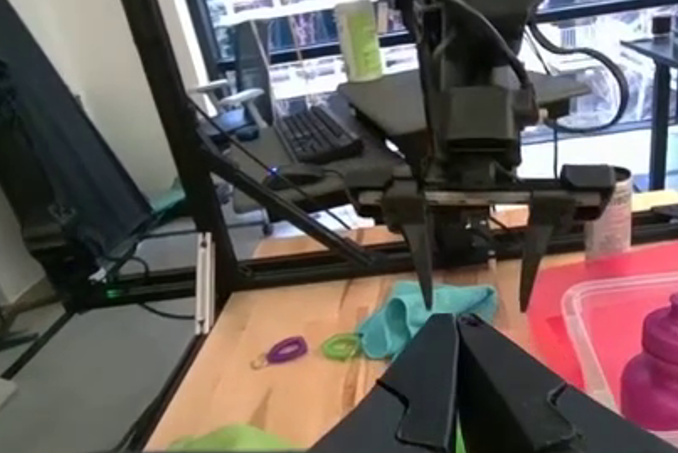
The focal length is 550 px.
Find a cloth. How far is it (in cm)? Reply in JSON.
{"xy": [392, 324], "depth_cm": 67.7}
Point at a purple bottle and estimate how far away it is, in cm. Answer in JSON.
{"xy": [677, 391], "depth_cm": 34.1}
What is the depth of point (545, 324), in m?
0.64
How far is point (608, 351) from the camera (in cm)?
49.1
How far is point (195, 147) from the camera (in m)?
0.76
